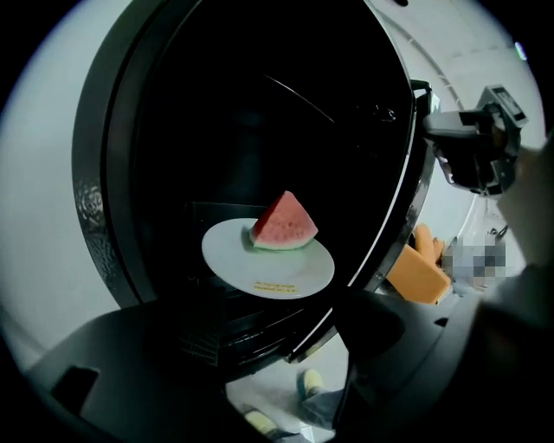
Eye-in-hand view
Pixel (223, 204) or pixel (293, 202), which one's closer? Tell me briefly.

Of pixel (293, 202) and pixel (223, 204), nearest the camera position is pixel (293, 202).

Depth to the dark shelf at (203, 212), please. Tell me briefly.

In camera coordinates, the dark shelf at (203, 212) has a depth of 268 millimetres.

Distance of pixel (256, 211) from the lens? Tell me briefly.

Relative to the camera, pixel (256, 211) sits at a depth of 345 millimetres.

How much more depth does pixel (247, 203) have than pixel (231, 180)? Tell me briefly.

Relative to the camera, pixel (247, 203) is deeper than pixel (231, 180) by 44 millimetres.

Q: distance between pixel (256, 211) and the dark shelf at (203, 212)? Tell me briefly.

A string stretched from pixel (256, 211) to the dark shelf at (203, 212) would measure 133 millimetres.

